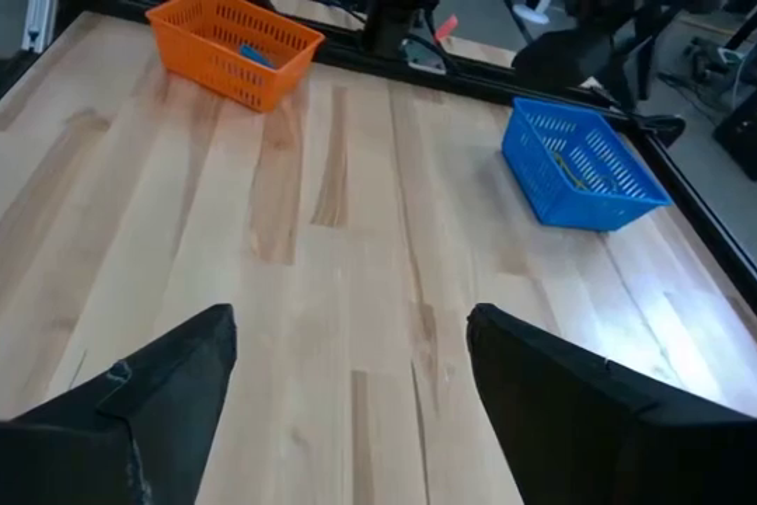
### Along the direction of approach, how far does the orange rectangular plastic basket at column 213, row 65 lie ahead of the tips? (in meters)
0.391

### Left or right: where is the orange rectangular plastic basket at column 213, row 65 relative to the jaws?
left

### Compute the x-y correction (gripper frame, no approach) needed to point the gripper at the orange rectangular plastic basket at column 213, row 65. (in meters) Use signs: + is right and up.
[-0.113, 0.067]

